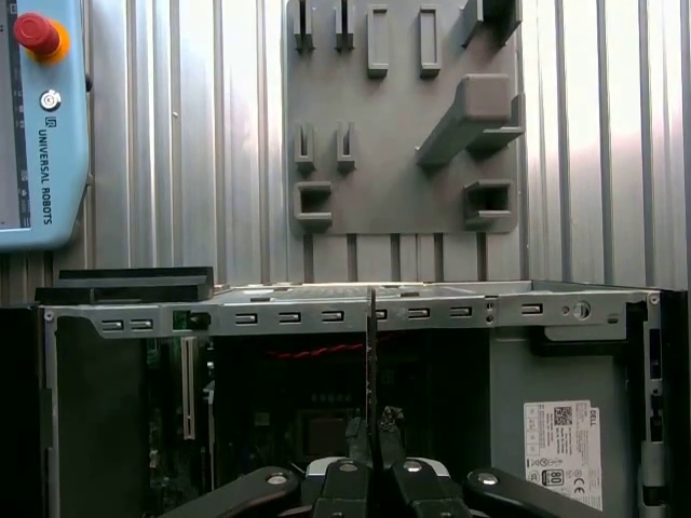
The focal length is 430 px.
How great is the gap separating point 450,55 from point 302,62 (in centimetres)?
13.4

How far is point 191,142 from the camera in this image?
15.26 inches

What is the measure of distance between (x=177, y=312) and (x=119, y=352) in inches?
6.15

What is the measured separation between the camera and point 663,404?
22.6 cm

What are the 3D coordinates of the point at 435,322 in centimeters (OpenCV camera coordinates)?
(4.7, 3.0, 22.1)

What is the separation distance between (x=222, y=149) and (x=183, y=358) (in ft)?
0.62

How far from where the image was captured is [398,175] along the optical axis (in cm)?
38.5

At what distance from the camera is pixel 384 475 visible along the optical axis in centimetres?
11.7

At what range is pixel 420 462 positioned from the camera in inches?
4.57

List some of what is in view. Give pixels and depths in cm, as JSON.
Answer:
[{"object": "teach pendant", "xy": [39, 119], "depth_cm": 35.3}]

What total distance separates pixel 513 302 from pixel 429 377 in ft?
0.58

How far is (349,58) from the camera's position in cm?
38.3

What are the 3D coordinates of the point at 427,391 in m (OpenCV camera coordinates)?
(0.073, 0.111, 0.377)

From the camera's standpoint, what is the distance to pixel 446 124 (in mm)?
285

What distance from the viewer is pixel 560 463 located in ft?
0.77

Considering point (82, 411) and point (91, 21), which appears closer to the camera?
point (82, 411)

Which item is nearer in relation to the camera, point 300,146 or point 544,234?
point 300,146
